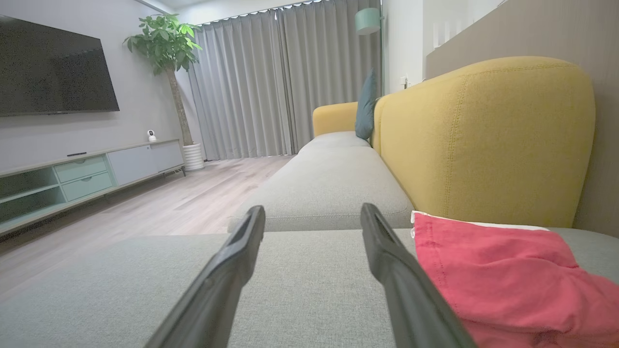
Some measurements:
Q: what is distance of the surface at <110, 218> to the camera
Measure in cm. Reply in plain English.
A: Measured from the camera, the surface at <110, 218> is 185.5 centimetres away.
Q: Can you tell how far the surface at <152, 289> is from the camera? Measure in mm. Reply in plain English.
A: The camera sees the surface at <152, 289> at a depth of 349 millimetres.
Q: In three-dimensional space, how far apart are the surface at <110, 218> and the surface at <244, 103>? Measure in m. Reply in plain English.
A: The Euclidean distance from the surface at <110, 218> to the surface at <244, 103> measures 2.611 metres.
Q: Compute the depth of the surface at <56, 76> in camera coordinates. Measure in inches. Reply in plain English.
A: The surface at <56, 76> sits 75.2 inches from the camera.
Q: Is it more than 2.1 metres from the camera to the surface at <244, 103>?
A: yep
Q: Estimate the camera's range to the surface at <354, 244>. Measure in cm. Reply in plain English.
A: Measured from the camera, the surface at <354, 244> is 41.0 centimetres away.
